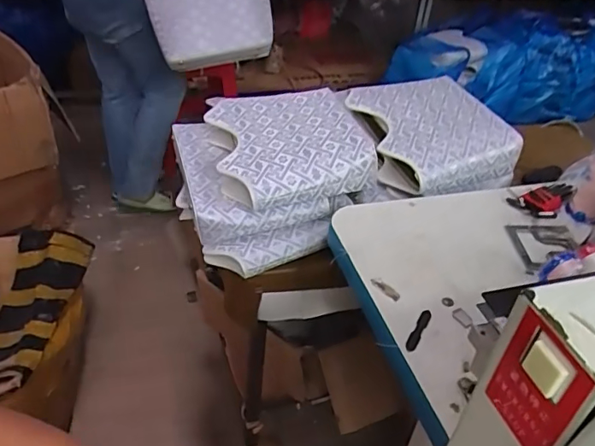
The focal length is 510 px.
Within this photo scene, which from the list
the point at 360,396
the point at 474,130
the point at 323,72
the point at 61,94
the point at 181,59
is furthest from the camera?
the point at 323,72

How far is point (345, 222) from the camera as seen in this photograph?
801 millimetres

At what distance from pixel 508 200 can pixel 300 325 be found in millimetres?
564

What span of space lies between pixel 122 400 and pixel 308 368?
633mm

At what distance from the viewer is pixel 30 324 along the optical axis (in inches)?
46.10

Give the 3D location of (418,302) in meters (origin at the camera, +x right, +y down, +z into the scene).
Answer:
(0.160, 0.104, 0.678)

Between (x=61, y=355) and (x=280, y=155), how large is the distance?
69.1cm

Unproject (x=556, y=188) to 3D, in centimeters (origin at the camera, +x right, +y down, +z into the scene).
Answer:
(47.1, -6.3, 93.2)

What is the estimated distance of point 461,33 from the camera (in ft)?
8.799

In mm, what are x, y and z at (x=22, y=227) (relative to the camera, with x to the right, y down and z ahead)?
(-829, 14, 1549)

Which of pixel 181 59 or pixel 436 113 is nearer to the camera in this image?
pixel 436 113

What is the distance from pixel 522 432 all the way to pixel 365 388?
3.082 feet

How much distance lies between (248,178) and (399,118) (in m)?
0.341

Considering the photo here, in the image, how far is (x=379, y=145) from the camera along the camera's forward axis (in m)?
0.935

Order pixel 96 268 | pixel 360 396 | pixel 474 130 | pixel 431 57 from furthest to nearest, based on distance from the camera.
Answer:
pixel 431 57
pixel 96 268
pixel 360 396
pixel 474 130

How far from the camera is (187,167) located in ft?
3.045

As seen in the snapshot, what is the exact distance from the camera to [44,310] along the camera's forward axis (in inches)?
47.54

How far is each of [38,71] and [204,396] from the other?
1023 millimetres

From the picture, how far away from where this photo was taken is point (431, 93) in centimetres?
107.2

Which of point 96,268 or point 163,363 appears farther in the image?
point 96,268

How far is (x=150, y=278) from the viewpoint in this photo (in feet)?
5.644

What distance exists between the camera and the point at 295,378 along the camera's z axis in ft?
3.707

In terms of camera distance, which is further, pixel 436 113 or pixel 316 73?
pixel 316 73
